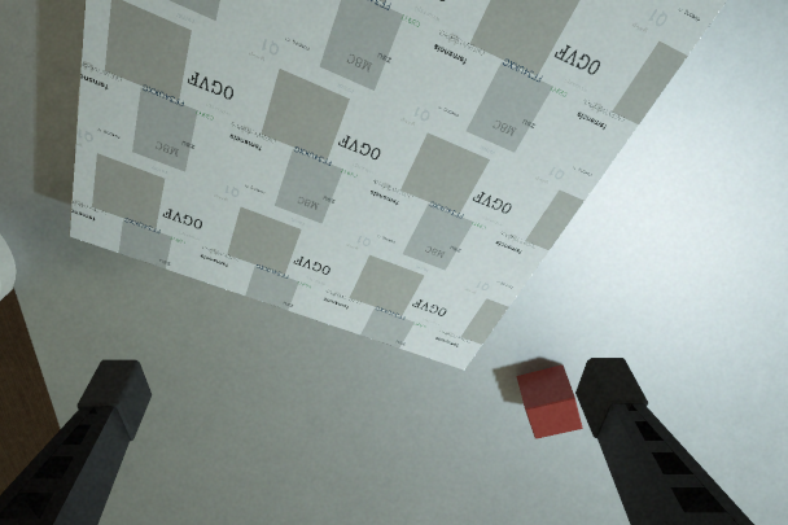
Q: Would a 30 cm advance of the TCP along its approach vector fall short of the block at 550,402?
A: no
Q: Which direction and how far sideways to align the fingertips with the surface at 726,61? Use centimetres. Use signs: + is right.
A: +18.2
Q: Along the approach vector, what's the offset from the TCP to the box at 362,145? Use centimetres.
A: 16.7
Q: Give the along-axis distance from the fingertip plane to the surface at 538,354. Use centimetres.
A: 18.6
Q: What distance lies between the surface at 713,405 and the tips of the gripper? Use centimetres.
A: 38.9
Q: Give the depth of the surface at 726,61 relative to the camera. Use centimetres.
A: 26.5
